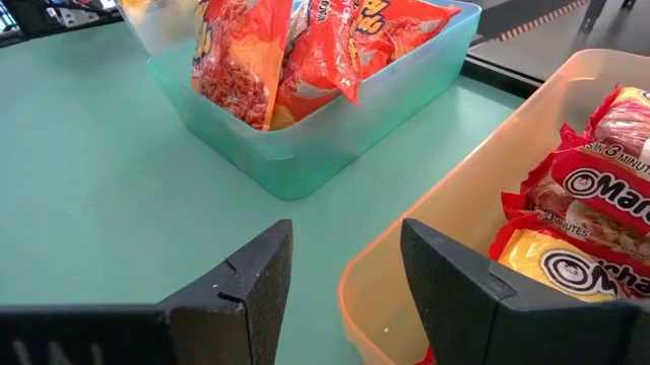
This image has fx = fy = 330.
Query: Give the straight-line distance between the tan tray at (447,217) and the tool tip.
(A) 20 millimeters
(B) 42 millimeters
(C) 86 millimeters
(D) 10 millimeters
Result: C
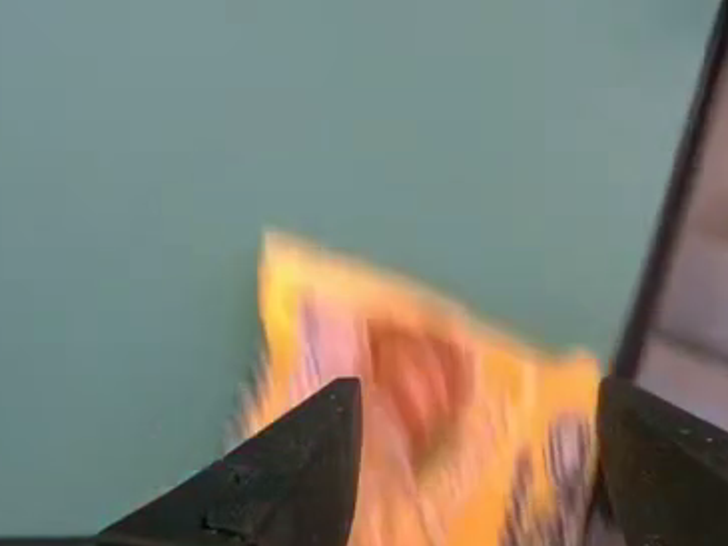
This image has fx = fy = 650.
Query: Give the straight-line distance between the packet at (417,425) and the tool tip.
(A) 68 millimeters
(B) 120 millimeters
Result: A
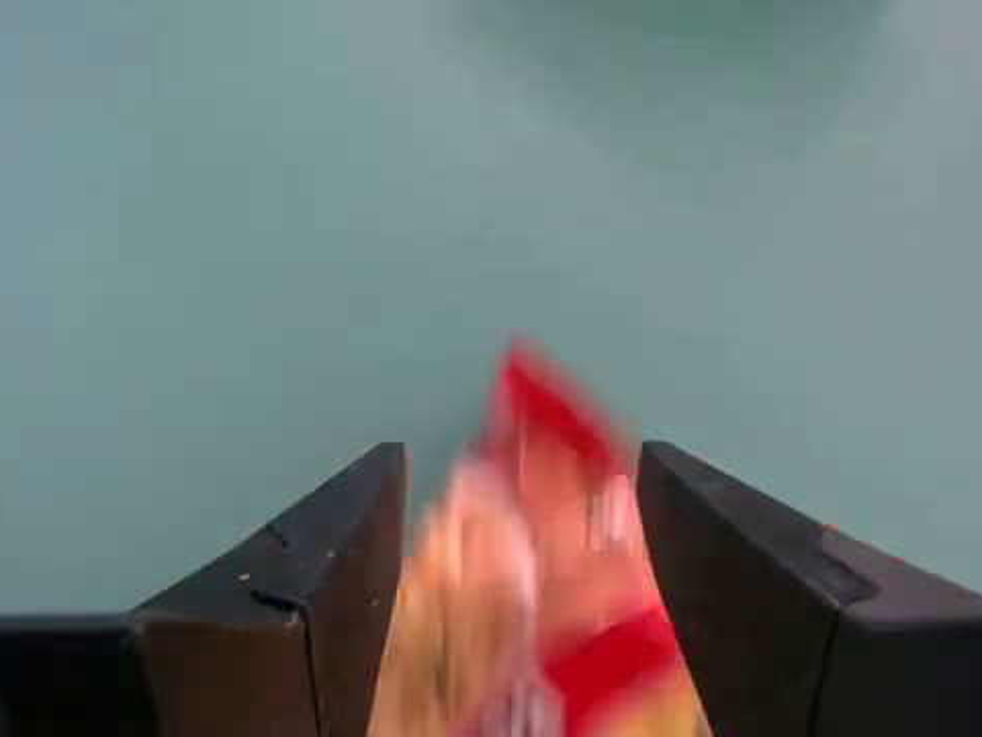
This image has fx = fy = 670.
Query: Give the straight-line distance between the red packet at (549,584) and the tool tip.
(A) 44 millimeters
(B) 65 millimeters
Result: A
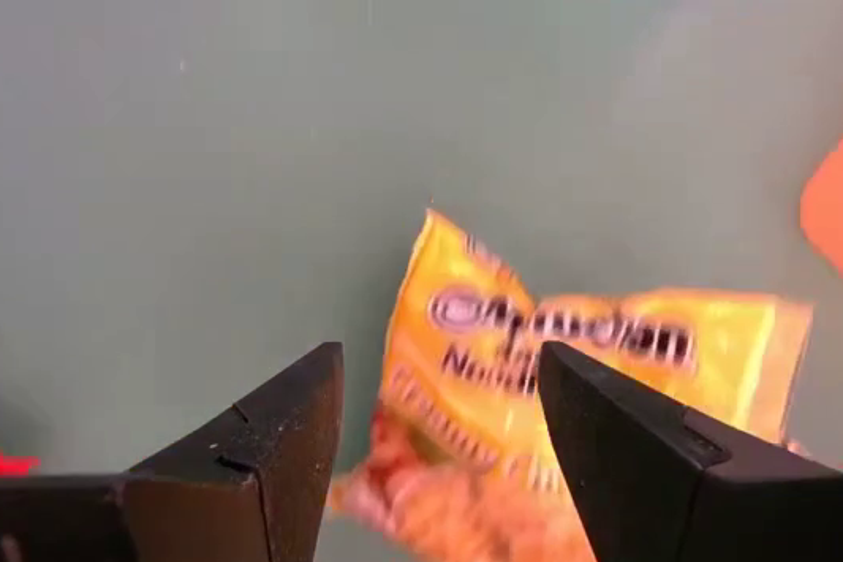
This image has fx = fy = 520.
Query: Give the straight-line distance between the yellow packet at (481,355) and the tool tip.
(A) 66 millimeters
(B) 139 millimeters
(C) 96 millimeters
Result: A
